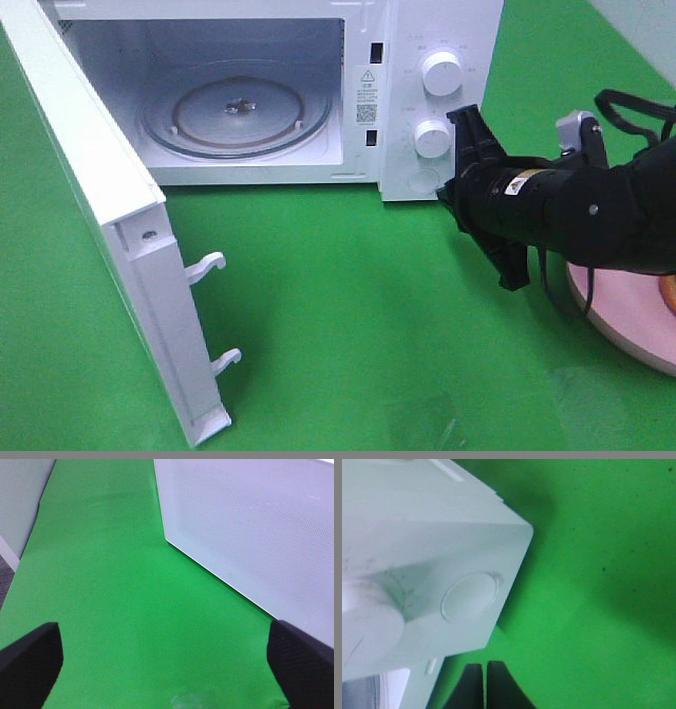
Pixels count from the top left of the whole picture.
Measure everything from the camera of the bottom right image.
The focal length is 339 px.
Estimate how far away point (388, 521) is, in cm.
12.9
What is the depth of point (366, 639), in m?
0.14
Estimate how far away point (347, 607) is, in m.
0.13
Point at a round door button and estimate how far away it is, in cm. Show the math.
Pixel: (470, 594)
Edges: (446, 620), (491, 575)
Size in the image = sqrt((491 - 446)^2 + (620 - 575)^2) = 64 px
Real size ≈ 3.4 cm
Distance from the camera = focal length * real size / size in the image = 339 * 3.4 / 64 = 18.0 cm
